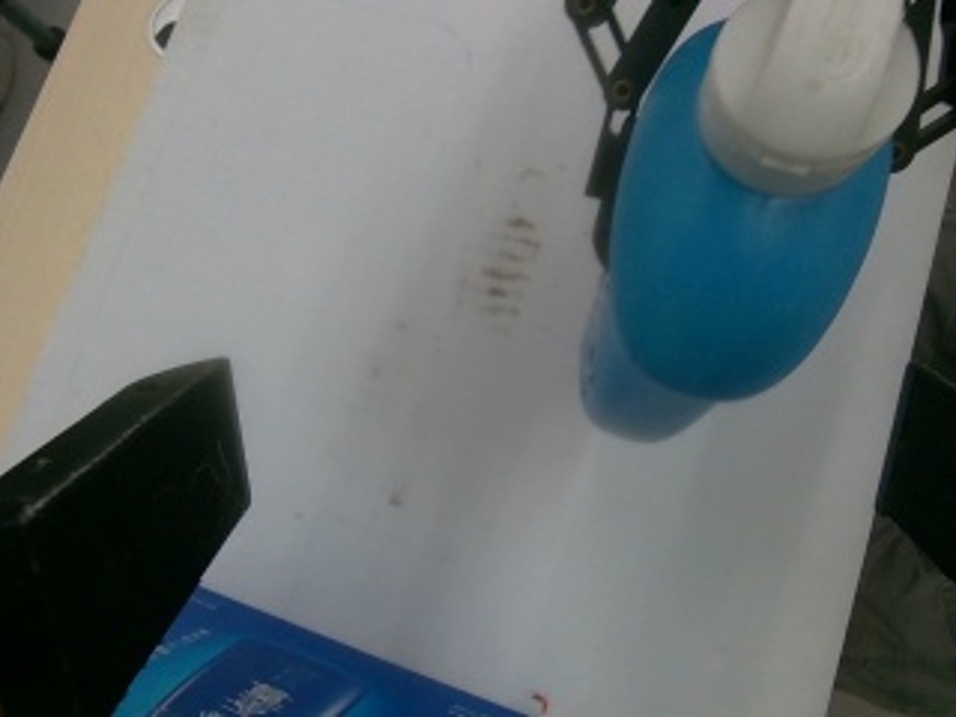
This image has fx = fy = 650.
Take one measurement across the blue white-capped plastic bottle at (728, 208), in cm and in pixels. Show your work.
True size ≈ 4.9 cm
Opposite edges: (622, 178), (866, 249)
Size in pixels = √((866 - 622)² + (249 - 178)²) = 254 px
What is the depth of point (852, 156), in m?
0.10
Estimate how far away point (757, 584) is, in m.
0.35
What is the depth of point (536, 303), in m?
0.39
